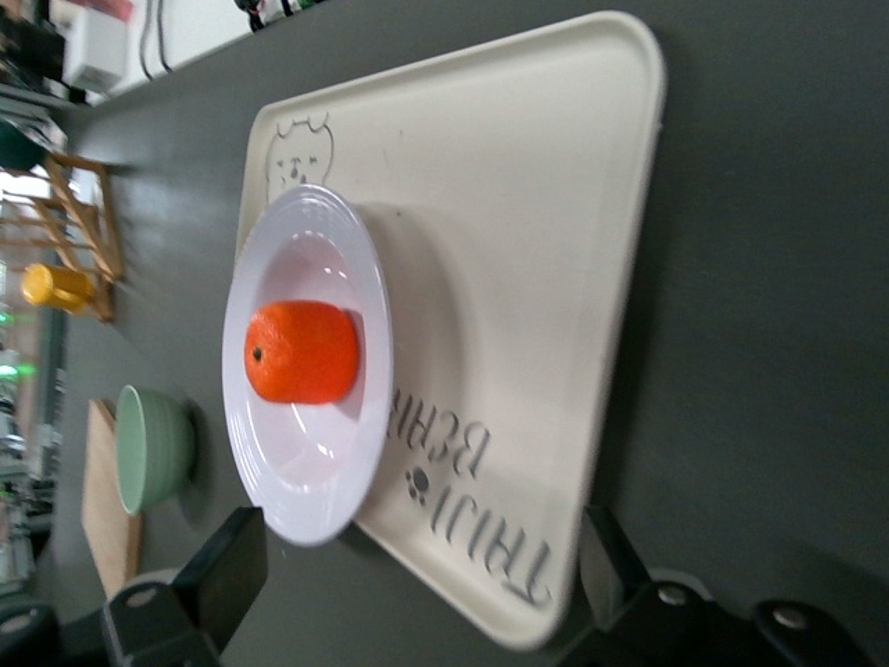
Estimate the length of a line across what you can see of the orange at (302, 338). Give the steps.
Actual span: about 6.1 cm
Edges: (302, 300), (302, 403)
Span in pixels = 403 - 300 = 103 px
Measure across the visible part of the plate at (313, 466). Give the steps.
Actual span: about 21.0 cm
Edges: (308, 186), (308, 545)
Span in pixels = 545 - 186 = 359 px
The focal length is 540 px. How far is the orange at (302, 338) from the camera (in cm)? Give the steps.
Depth = focal length * actual span / span in pixels = 540 * 6.1 / 103 = 32.0 cm
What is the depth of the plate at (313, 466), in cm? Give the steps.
Depth = focal length * actual span / span in pixels = 540 * 21.0 / 359 = 31.6 cm
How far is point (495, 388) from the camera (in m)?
0.255
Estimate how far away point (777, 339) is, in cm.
17.0
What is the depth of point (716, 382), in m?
0.183
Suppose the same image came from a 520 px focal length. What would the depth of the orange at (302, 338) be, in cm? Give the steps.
Depth = focal length * actual span / span in pixels = 520 * 6.1 / 103 = 30.8 cm
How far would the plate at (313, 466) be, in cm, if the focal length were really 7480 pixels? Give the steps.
Depth = focal length * actual span / span in pixels = 7480 * 21.0 / 359 = 437.5 cm
